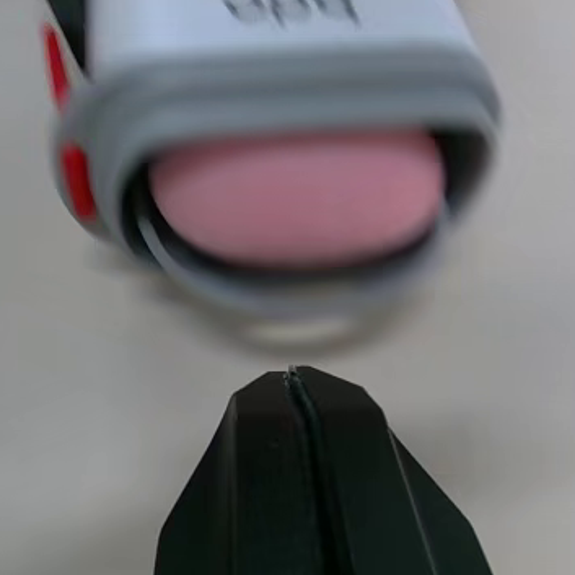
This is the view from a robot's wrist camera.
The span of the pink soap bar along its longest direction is 0.042 m.
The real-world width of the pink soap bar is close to 0.018 m.
